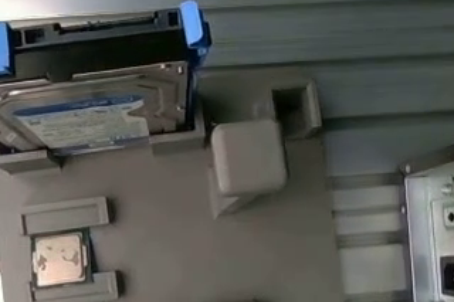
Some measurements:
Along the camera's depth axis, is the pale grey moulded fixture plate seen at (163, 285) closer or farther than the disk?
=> farther
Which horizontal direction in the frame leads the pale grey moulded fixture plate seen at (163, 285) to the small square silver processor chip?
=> left
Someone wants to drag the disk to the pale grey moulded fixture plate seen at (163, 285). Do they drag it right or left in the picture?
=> right
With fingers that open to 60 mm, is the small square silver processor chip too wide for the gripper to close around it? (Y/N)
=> N
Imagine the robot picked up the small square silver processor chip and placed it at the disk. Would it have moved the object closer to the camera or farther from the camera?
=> closer
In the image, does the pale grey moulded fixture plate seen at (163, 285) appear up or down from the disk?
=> down
